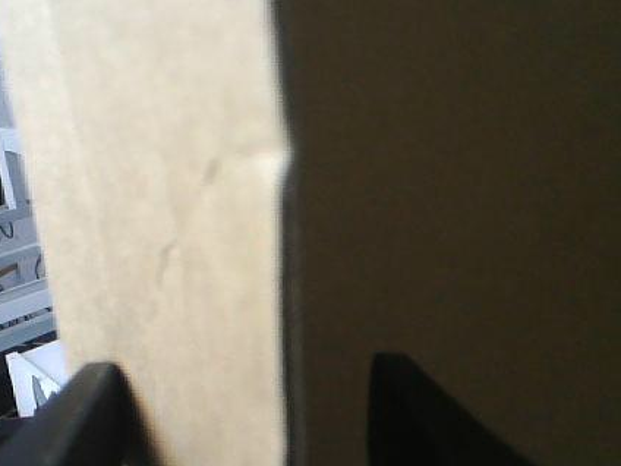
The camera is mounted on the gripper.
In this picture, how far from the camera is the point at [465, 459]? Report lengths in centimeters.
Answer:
Approx. 9 centimeters.
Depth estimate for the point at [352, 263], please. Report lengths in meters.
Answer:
Approx. 0.15 meters.
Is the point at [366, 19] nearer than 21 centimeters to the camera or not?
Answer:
Yes.
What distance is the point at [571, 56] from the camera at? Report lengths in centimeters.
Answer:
Approx. 18 centimeters.
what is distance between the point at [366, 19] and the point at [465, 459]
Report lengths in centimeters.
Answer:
Approx. 9 centimeters.
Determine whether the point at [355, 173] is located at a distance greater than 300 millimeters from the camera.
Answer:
No.
